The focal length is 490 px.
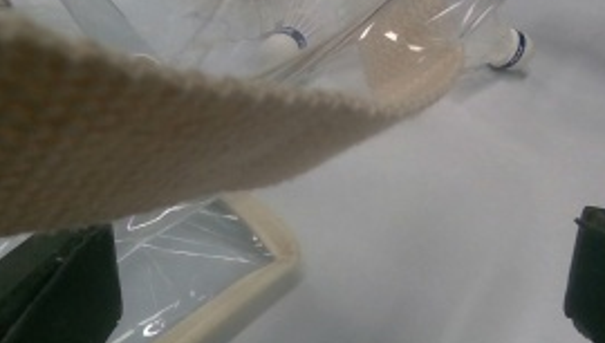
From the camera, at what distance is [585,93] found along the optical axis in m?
0.334

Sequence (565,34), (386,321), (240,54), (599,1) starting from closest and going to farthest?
(386,321)
(240,54)
(565,34)
(599,1)

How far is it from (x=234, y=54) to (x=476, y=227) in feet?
0.542

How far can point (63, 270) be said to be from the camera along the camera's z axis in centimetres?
6.9

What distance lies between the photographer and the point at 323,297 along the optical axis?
17.3cm

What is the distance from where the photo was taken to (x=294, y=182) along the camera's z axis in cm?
21.5

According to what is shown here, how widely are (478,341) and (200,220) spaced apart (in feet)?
0.363

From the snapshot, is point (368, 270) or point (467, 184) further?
point (467, 184)

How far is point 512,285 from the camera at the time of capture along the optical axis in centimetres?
19.4

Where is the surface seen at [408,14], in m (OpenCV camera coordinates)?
(0.026, -0.038, 0.121)

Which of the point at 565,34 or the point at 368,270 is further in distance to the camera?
the point at 565,34

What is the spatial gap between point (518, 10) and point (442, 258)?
0.309 metres

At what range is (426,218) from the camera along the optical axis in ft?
0.701

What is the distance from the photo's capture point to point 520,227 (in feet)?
0.726

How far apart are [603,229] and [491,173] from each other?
0.170 meters

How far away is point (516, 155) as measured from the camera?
0.862 ft

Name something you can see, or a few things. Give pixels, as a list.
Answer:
- woven strap [43, 140]

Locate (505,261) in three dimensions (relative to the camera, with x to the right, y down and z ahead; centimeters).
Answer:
(8.5, 3.8, 20.4)
